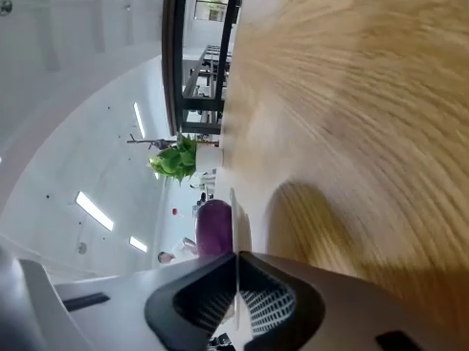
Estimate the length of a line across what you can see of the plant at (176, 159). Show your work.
Real size ≈ 12.1 cm
Opposite edges: (168, 148), (190, 176)
Apparent size = √((190 − 168)² + (176 − 148)²) = 36 px
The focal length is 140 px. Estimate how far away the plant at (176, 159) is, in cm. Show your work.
Depth = focal length × real size ÷ apparent size = 140 × 12.1 ÷ 36 = 47.1 cm
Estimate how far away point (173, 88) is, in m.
0.489
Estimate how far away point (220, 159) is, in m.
0.489
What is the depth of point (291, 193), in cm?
12.0
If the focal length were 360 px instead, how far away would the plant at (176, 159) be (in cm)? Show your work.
Depth = focal length × real size ÷ apparent size = 360 × 12.1 ÷ 36 = 121.0 cm
